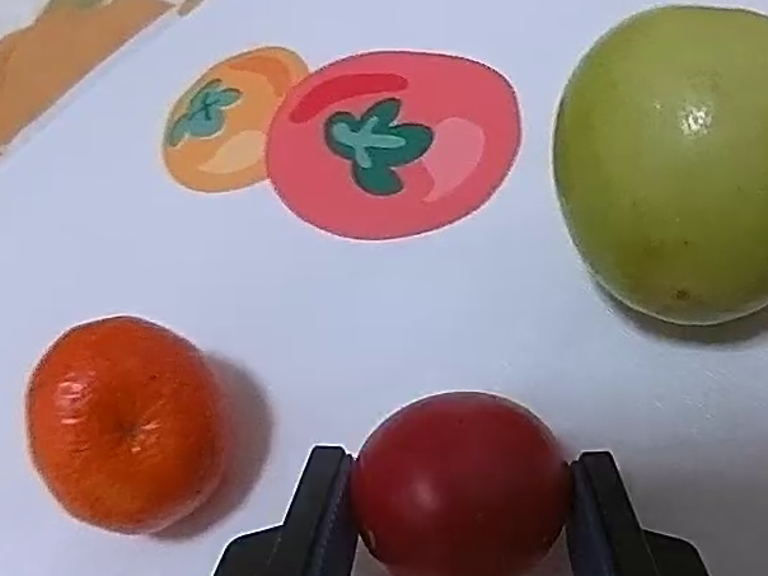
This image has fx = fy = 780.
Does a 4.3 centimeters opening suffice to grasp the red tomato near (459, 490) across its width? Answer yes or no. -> Yes.
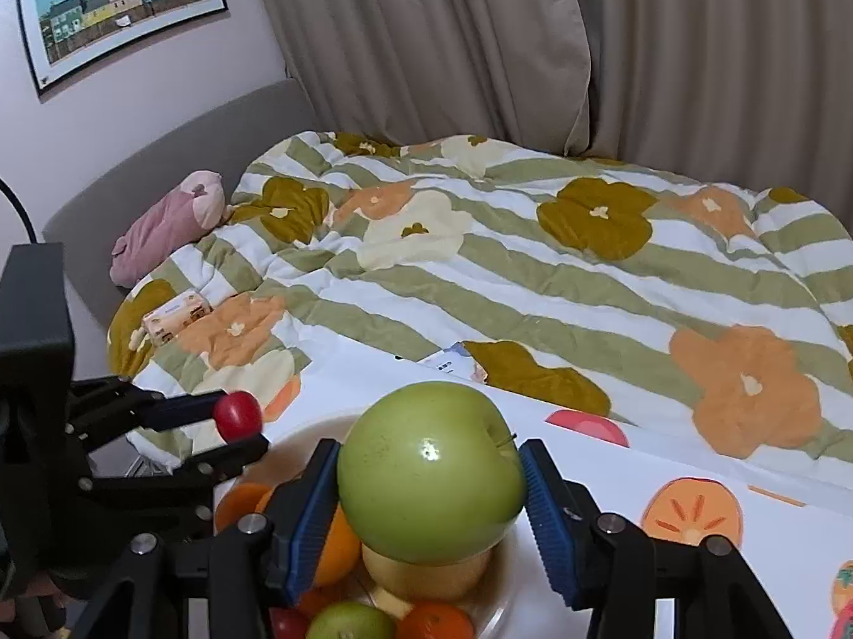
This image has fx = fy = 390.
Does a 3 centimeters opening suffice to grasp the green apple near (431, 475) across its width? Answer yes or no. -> No.
